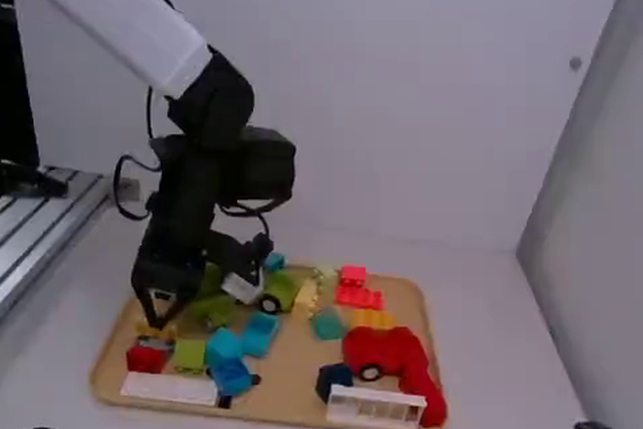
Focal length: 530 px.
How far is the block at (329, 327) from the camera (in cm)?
66.2
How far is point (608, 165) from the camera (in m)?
0.662
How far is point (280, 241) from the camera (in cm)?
81.3
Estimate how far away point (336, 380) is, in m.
0.549
